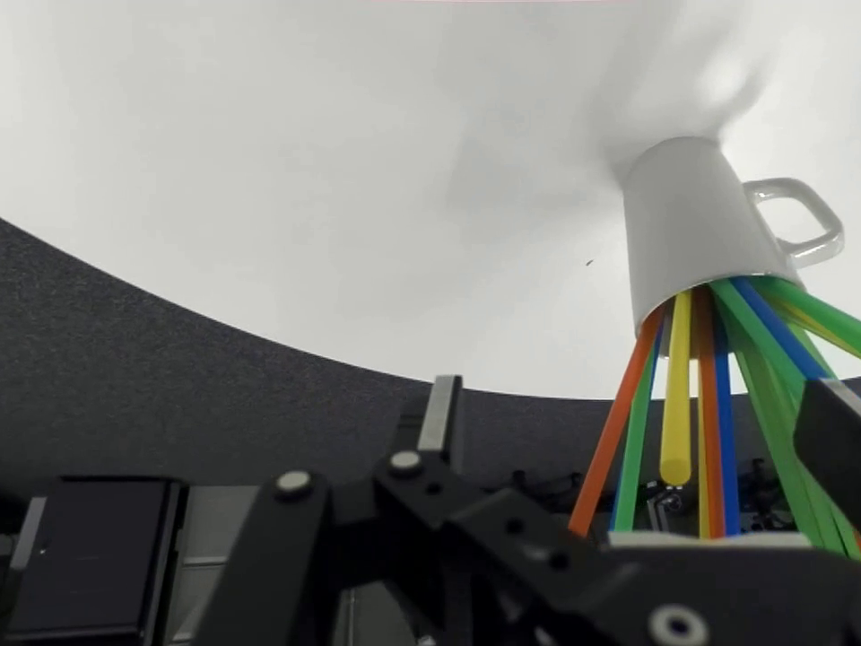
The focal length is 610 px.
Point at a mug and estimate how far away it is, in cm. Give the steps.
Pixel: (700, 239)
Edge pixels: (627, 243), (811, 189)
Size in the image = √((811 - 627)² + (243 - 189)²) = 192 px
Actual size ≈ 10.2 cm
Distance from the camera = focal length × actual size / size in the image = 610 × 10.2 / 192 = 32.4 cm
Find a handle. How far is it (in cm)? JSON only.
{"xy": [812, 252], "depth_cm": 31.6}
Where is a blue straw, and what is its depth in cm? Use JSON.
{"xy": [719, 339], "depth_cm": 34.4}
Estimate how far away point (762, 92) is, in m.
0.335
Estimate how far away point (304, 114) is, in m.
0.319
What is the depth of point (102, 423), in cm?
225.2
